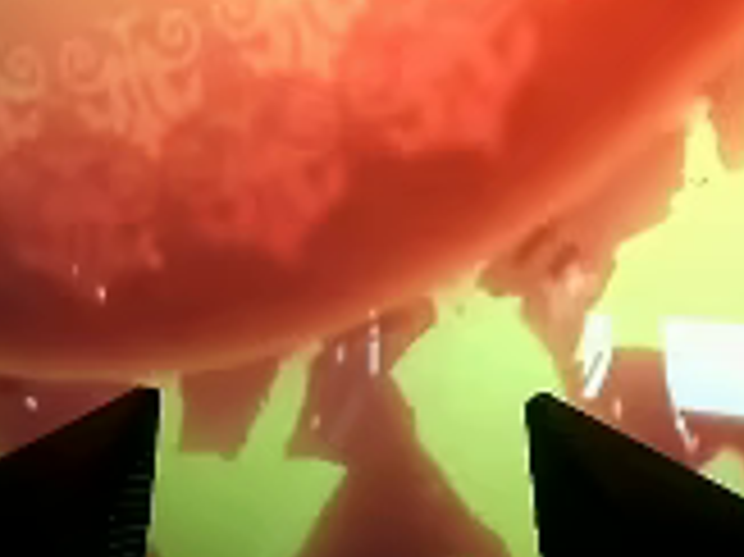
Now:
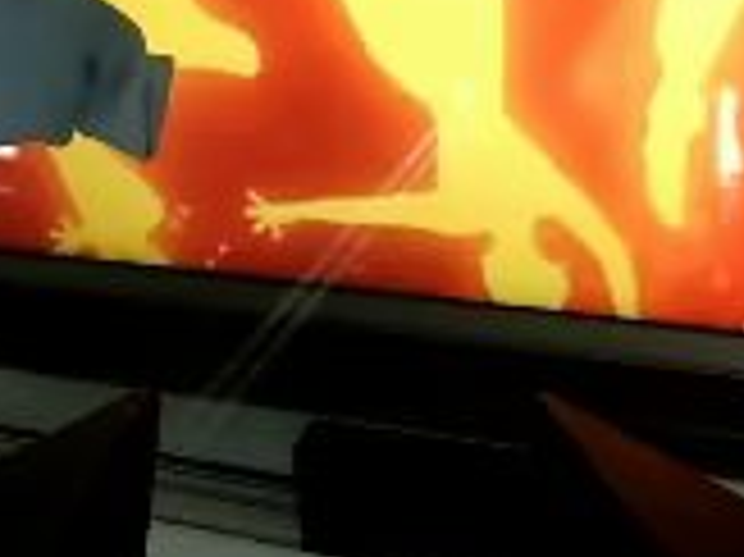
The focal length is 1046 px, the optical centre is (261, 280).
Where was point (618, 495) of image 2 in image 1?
on the gripper
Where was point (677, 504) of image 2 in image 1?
on the gripper
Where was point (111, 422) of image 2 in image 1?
on the gripper
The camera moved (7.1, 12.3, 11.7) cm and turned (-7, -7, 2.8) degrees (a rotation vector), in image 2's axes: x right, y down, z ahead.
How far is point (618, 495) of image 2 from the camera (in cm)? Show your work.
Same point in image 1: it moves with the camera, so can't triangulate
Estimated depth ≈ 12.9 cm
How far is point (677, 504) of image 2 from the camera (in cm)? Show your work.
Same point in image 1: it moves with the camera, so can't triangulate
Estimated depth ≈ 12.0 cm
